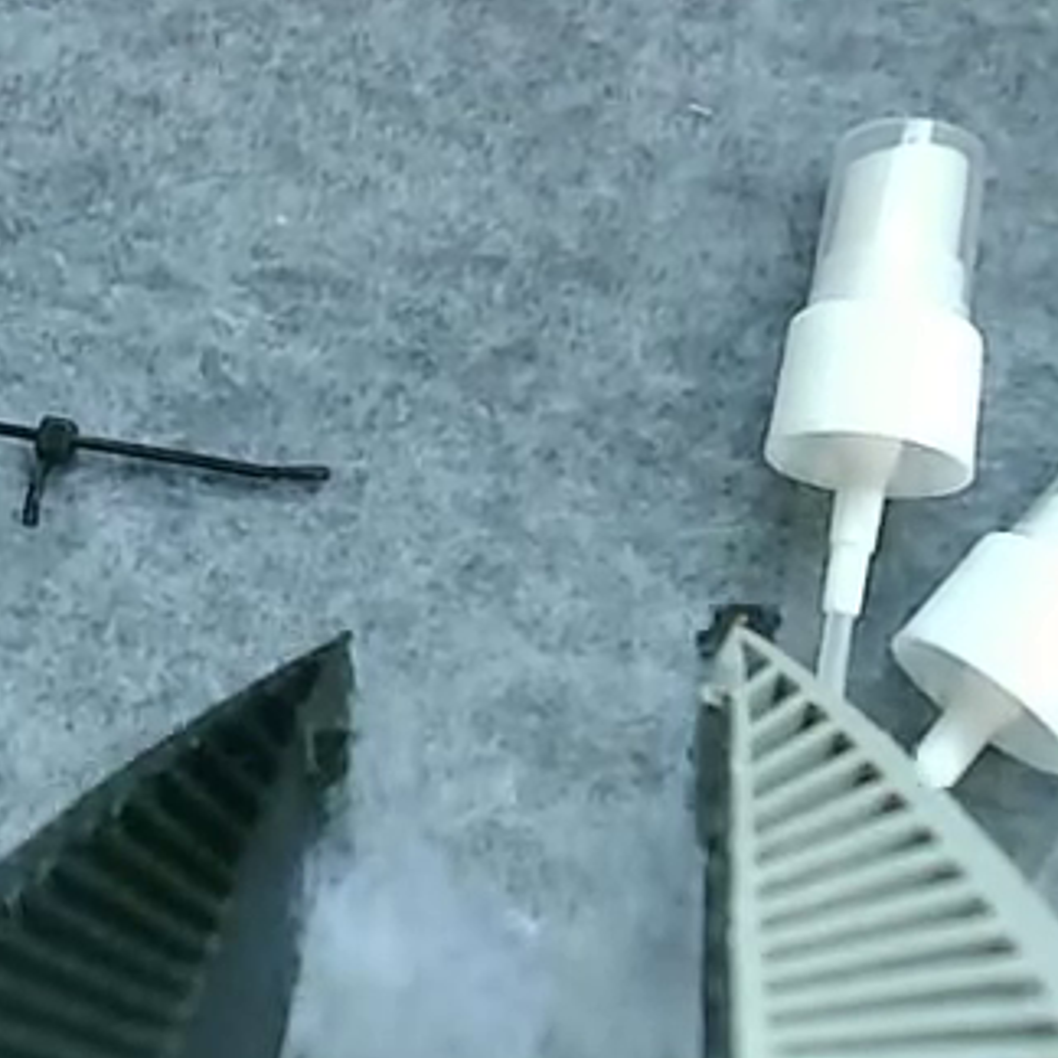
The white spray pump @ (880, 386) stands 20 millimeters high.
